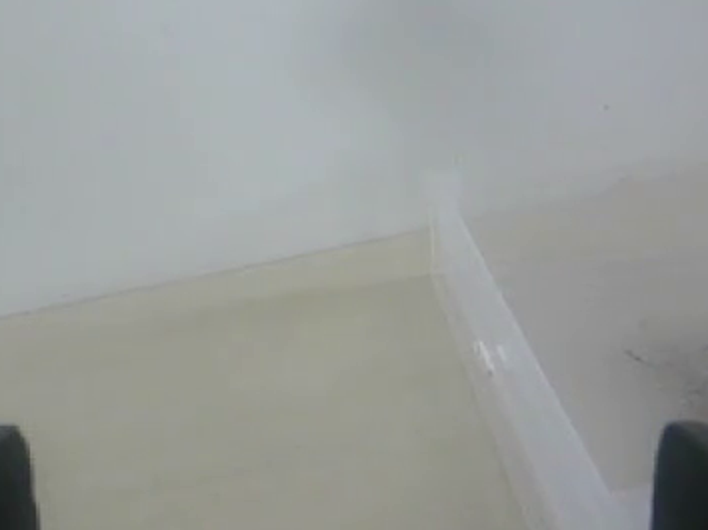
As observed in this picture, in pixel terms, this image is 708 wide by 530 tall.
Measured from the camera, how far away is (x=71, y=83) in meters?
0.563

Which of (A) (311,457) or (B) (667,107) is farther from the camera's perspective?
(B) (667,107)

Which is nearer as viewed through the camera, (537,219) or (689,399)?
(689,399)

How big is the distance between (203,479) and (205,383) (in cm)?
8.4

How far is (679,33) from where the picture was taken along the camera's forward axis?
0.642 metres

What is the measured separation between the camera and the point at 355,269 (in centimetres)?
64.1

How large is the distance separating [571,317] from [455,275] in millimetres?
69

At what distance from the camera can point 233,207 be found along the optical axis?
2.048ft

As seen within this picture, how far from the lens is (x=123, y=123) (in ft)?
1.909

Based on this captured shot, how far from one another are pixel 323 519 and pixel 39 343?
0.845ft

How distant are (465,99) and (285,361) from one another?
209 millimetres

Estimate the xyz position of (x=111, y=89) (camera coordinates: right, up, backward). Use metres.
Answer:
(-0.141, 0.102, -0.571)

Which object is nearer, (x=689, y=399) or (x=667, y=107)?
(x=689, y=399)

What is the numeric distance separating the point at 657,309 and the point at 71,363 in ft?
1.102

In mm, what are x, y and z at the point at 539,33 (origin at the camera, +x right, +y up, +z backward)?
(116, 145, -619)

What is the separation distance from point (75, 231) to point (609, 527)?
383 millimetres

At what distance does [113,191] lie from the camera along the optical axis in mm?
600

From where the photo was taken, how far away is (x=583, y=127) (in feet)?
2.156

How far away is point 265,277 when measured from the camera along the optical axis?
2.123 ft

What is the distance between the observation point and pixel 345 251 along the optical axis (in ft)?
2.190

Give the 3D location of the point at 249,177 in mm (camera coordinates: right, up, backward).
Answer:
(-66, 55, -617)
